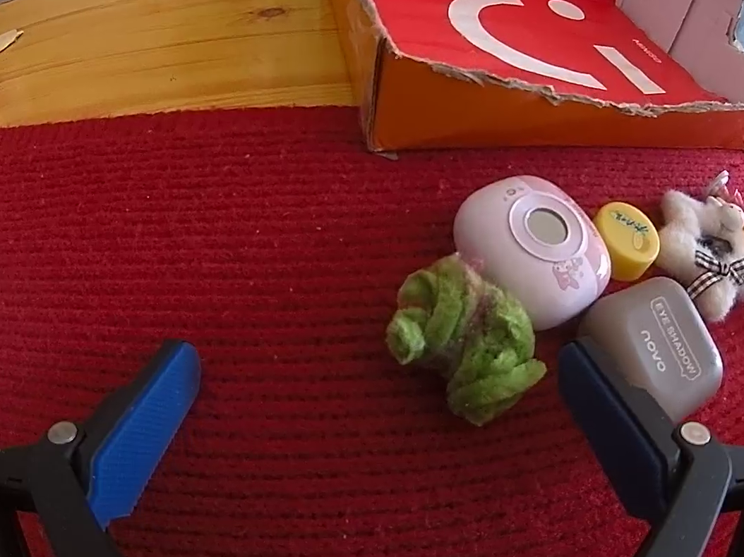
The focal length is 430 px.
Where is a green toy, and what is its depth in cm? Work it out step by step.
Pixel: (464, 349)
Edge pixels: (436, 370), (507, 293)
Span in pixels = √((507 − 436)² + (370 − 293)²) = 105 px
Real span ≈ 2.7 cm
Distance from the camera = focal length × real span ÷ span in pixels = 430 × 2.7 ÷ 105 = 11.1 cm
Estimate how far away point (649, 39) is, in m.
0.302
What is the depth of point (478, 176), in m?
0.171
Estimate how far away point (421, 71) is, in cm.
13.8
